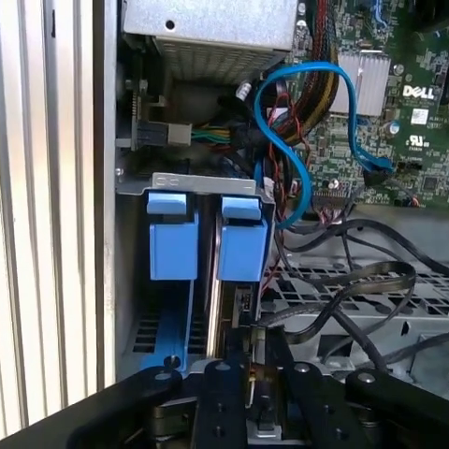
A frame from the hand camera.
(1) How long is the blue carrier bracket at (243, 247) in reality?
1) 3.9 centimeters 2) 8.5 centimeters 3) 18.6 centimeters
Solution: 1
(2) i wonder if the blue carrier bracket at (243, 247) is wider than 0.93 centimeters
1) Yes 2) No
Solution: 1
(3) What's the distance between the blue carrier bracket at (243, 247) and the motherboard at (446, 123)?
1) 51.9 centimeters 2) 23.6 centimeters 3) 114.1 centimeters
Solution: 2
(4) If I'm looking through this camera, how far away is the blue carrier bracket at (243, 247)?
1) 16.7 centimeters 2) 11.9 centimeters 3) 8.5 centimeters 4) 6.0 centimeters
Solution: 1
